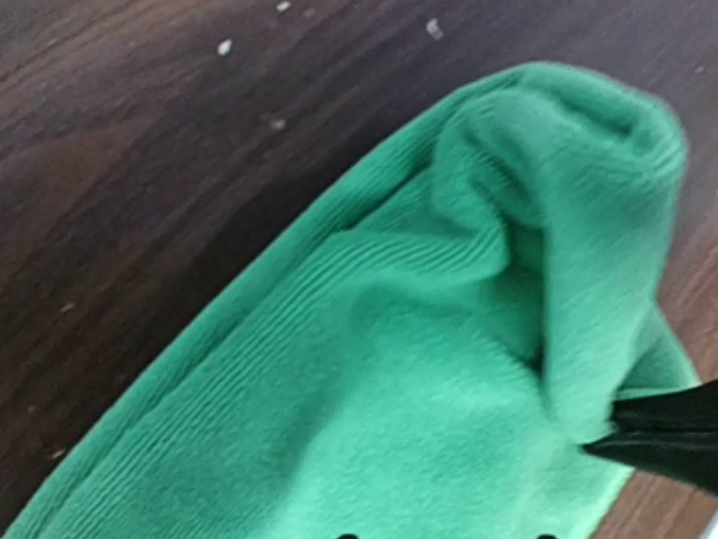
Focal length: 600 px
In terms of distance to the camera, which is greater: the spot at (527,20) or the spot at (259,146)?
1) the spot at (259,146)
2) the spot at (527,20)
2) the spot at (527,20)

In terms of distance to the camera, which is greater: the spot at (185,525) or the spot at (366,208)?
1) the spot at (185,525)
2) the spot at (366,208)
2) the spot at (366,208)

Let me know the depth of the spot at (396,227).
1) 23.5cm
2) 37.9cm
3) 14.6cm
3) 14.6cm

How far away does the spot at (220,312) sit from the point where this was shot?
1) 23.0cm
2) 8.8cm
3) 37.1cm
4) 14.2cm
4) 14.2cm

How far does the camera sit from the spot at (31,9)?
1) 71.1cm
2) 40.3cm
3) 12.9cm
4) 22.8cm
3) 12.9cm

